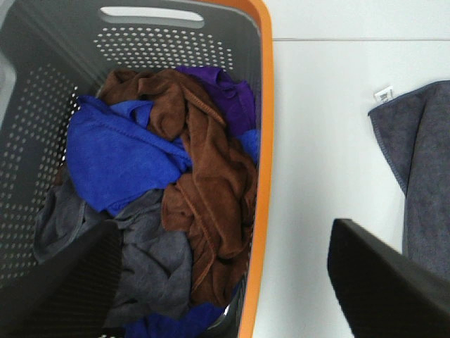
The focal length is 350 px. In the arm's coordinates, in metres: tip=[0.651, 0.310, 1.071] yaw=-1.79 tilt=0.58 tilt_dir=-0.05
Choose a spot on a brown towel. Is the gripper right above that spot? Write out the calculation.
Brown towel: at (209, 203)
Going straight down, the gripper lands at: (244, 233)
Gap right in the picture ≈ -0.038 m
Gap up in the picture ≈ 0.031 m
Picture right, in the arm's axes = (cos(yaw), sin(yaw)) = (cos(-1.79), sin(-1.79)) = (-0.217, -0.976)
Picture up, in the arm's axes = (-sin(yaw), cos(yaw)) = (0.976, -0.217)
Move = gap right * picture right + gap up * picture up = -0.038 * (-0.217, -0.976) + 0.031 * (0.976, -0.217) = (0.039, 0.030) m
Target = tip + move = (0.651, 0.310) + (0.039, 0.030) = (0.690, 0.340) m
Distance to move = sqrt(0.039^2 + 0.030^2) = 0.049 m
Lined up (within 0.02 m)? 0.049 >= 0.02, so no
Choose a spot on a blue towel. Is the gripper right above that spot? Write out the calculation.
Blue towel: at (117, 161)
Going straight down, the gripper lands at: (244, 233)
Gap right in the picture ≈ -0.148 m
Gap up in the picture ≈ 0.080 m
Picture right, in the arm's axes = (cos(yaw), sin(yaw)) = (cos(-1.79), sin(-1.79)) = (-0.217, -0.976)
Picture up, in the arm's axes = (-sin(yaw), cos(yaw)) = (0.976, -0.217)
Move = gap right * picture right + gap up * picture up = -0.148 * (-0.217, -0.976) + 0.080 * (0.976, -0.217) = (0.110, 0.127) m
Target = tip + move = (0.651, 0.310) + (0.110, 0.127) = (0.761, 0.437) m
Distance to move = sqrt(0.110^2 + 0.127^2) = 0.168 m
Lined up (within 0.02 m)? 0.168 >= 0.02, so no
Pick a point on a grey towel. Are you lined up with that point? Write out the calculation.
Grey towel: at (411, 124)
Going straight down, the gripper lands at: (244, 233)
Gap right in the picture ≈ 0.219 m
Gap up in the picture ≈ 0.143 m
Picture right, in the arm's axes = (cos(yaw), sin(yaw)) = (cos(-1.79), sin(-1.79)) = (-0.217, -0.976)
Picture up, in the arm's axes = (-sin(yaw), cos(yaw)) = (0.976, -0.217)
Move = gap right * picture right + gap up * picture up = 0.219 * (-0.217, -0.976) + 0.143 * (0.976, -0.217) = (0.092, -0.245) m
Target = tip + move = (0.651, 0.310) + (0.092, -0.245) = (0.743, 0.065) m
Distance to move = sqrt(0.092^2 + (-0.245)^2) = 0.262 m
Lined up (within 0.02 m)? 0.262 >= 0.02, so no
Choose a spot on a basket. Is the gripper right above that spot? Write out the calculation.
Basket: at (61, 46)
Going straight down, the gripper lands at: (244, 233)
Gap right in the picture ≈ -0.211 m
Gap up in the picture ≈ 0.210 m
Picture right, in the arm's axes = (cos(yaw), sin(yaw)) = (cos(-1.79), sin(-1.79)) = (-0.217, -0.976)
Picture up, in the arm's axes = (-sin(yaw), cos(yaw)) = (0.976, -0.217)
Move = gap right * picture right + gap up * picture up = -0.211 * (-0.217, -0.976) + 0.210 * (0.976, -0.217) = (0.251, 0.160) m
Target = tip + move = (0.651, 0.310) + (0.251, 0.160) = (0.902, 0.470) m
Distance to move = sqrt(0.251^2 + 0.160^2) = 0.298 m
Lined up (within 0.02 m)? 0.298 >= 0.02, so no
